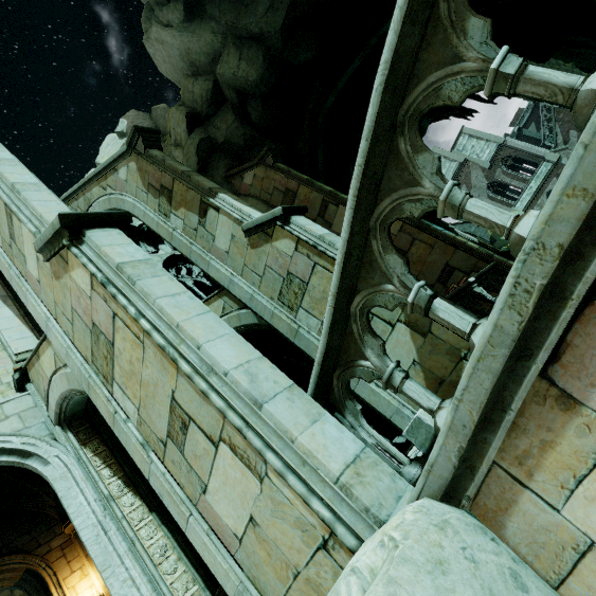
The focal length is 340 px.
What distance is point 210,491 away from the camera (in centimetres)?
363

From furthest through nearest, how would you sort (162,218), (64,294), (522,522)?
(162,218), (64,294), (522,522)

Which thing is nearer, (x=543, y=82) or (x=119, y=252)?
(x=543, y=82)

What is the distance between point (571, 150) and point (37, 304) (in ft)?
171

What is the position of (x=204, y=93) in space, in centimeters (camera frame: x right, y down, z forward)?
(-449, -980, 1656)

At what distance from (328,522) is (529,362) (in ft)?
5.70

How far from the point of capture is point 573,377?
1843mm

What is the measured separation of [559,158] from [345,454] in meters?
50.4

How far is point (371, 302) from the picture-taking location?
2771 mm

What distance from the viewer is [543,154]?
4114cm

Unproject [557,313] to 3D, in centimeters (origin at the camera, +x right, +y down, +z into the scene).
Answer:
(132, 8, 174)

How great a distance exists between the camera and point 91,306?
4564 mm

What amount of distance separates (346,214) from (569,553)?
259 cm

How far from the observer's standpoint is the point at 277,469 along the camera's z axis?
2642 millimetres

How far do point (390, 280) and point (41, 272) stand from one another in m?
5.85

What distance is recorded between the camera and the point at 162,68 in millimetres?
18152

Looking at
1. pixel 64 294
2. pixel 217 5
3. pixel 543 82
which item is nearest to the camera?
pixel 543 82

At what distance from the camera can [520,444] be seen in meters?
2.08

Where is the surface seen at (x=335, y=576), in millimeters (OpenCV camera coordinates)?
(292, 2206, 2615)

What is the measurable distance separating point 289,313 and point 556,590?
21.1 feet

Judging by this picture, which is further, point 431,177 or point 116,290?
point 116,290

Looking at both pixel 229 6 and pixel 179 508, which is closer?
pixel 179 508

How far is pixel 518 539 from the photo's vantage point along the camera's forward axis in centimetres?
221
